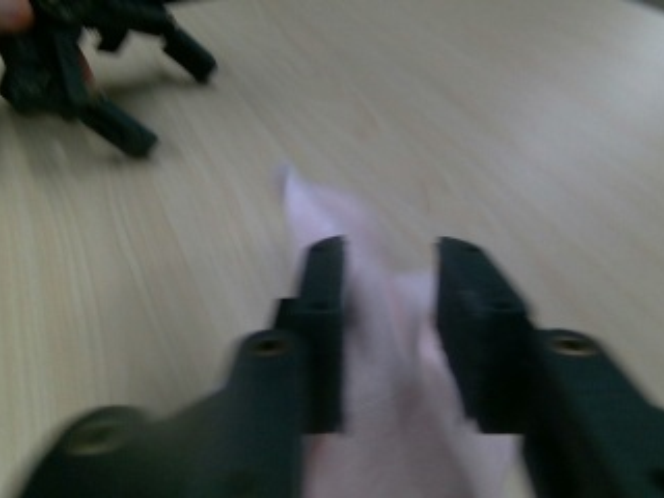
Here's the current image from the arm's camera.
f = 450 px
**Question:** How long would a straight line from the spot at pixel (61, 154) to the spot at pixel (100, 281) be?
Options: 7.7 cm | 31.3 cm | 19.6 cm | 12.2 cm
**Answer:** 12.2 cm

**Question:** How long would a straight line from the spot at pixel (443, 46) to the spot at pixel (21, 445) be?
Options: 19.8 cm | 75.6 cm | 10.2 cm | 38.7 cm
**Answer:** 38.7 cm

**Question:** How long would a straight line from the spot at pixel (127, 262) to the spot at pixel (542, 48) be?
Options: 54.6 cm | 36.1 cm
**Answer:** 36.1 cm

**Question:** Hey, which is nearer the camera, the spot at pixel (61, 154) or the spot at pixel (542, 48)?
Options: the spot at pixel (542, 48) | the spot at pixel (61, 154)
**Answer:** the spot at pixel (61, 154)

